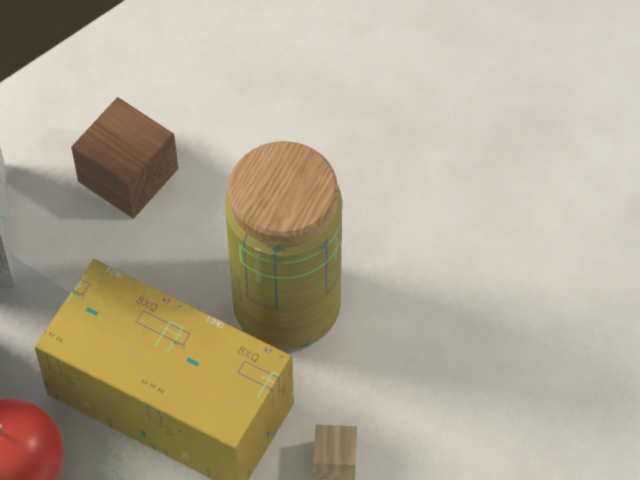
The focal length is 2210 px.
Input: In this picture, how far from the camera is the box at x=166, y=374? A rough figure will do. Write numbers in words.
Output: one hundred twenty-seven centimetres
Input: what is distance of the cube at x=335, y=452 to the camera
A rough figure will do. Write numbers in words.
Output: one hundred thirty centimetres
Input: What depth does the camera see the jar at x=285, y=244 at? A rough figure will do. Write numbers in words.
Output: one hundred twenty-four centimetres
